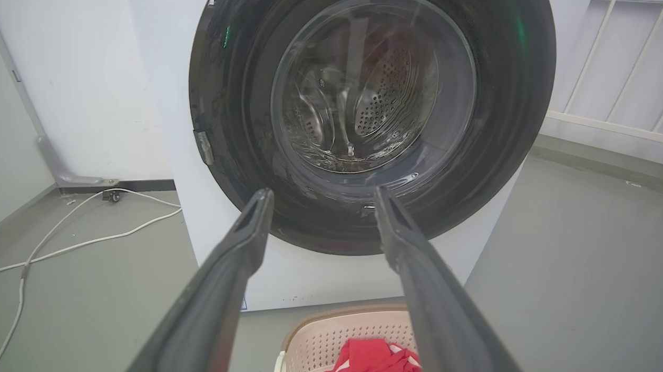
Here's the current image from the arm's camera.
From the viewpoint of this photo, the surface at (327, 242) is 47.3 centimeters away.
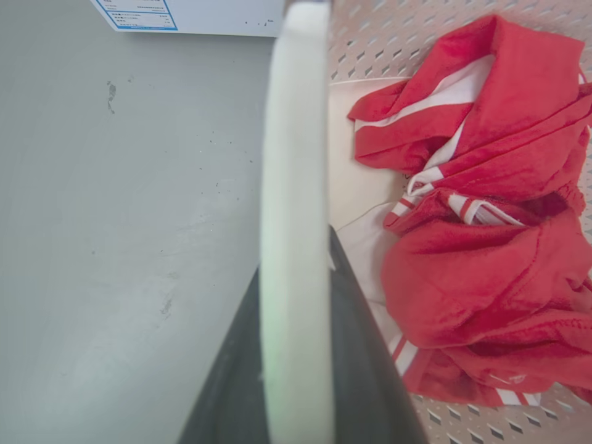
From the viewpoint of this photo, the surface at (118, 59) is 41.4 centimeters away.
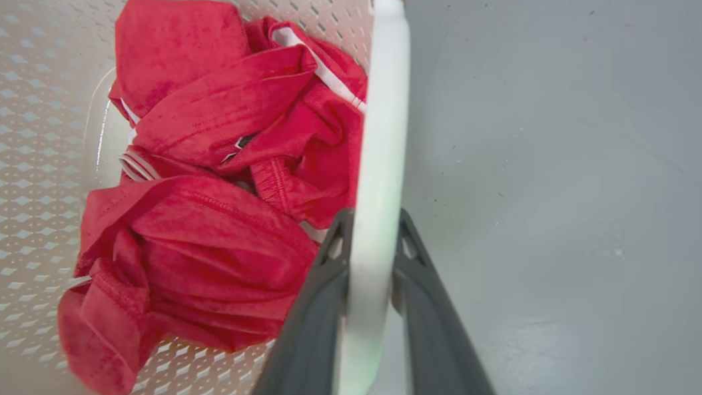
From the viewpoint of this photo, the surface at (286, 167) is 23.1 centimeters away.
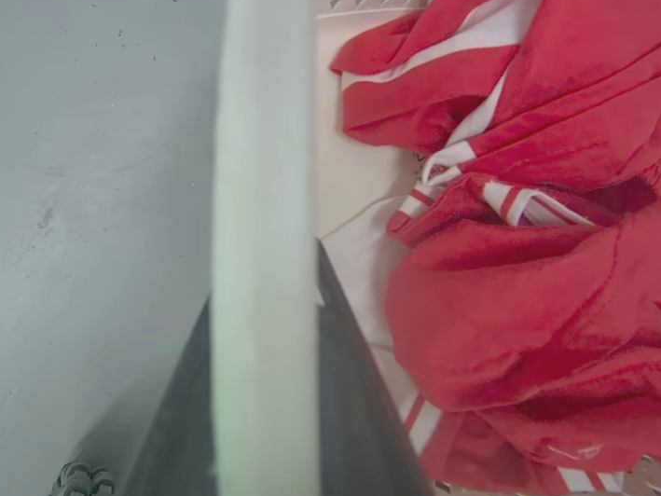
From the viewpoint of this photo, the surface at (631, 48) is 21.0 centimeters away.
